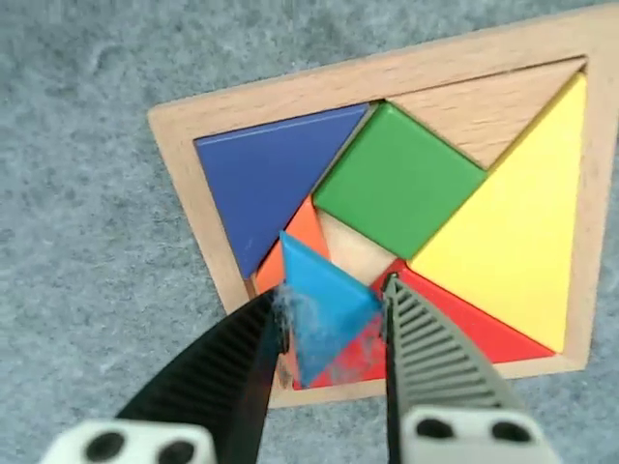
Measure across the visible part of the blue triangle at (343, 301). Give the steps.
Physical size ≈ 2.5 cm
Endpoints: (290, 309), (375, 297)
Apparent size = √((375 − 290)² + (309 − 297)²) = 86 px
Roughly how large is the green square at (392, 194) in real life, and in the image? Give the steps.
Physical size ≈ 3.4 cm
Endpoints: (363, 234), (435, 137)
Apparent size = √((435 − 363)² + (234 − 137)²) = 121 px
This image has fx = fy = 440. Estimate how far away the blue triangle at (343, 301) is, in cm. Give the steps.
Depth = focal length × physical size ÷ apparent size = 440 × 2.5 ÷ 86 = 12.8 cm
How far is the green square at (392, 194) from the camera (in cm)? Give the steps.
Depth = focal length × physical size ÷ apparent size = 440 × 3.4 ÷ 121 = 12.4 cm
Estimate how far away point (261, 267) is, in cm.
14.1
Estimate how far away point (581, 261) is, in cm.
13.5
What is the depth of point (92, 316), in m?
0.164
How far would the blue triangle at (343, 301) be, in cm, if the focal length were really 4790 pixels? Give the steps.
Depth = focal length × physical size ÷ apparent size = 4790 × 2.5 ÷ 86 = 139.2 cm
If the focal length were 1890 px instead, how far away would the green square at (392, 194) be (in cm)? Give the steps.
Depth = focal length × physical size ÷ apparent size = 1890 × 3.4 ÷ 121 = 53.1 cm
